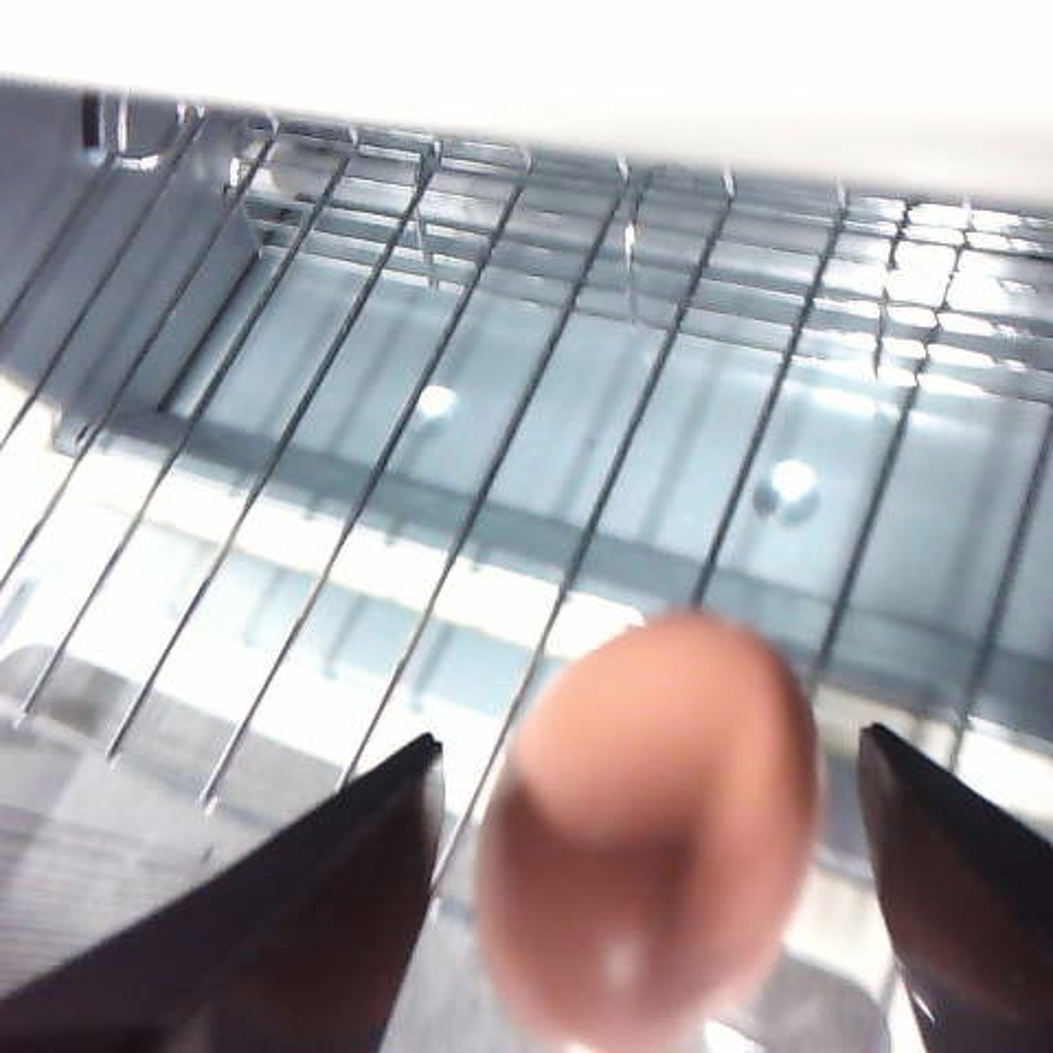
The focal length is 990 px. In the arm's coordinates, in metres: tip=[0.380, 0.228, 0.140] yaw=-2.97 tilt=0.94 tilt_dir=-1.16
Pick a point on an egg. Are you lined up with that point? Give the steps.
Egg: pixel (654, 821)
Spot straight below the gripper: (657, 760)
Offset right in the picture ≈ 0.002 m
Offset up in the picture ≈ -0.010 m
Picture right, in the arm's axes = (cos(yaw), sin(yaw)) = (cos(-2.97), sin(-2.97)) = (-0.985, -0.171)
Picture up, in the arm's axes = (-sin(yaw), cos(yaw)) = (0.171, -0.985)
Move = offset right * picture right + offset up * picture up = 0.002 * (-0.985, -0.171) + (-0.010) * (0.171, -0.985) = (-0.004, 0.010) m
Target = tip + move = (0.380, 0.228) + (-0.004, 0.010) = (0.376, 0.238) m
Length of the move = sqrt((-0.004)^2 + 0.010^2) = 0.011 m
Lined up (within 0.02 m)? 0.011 < 0.02, so yes
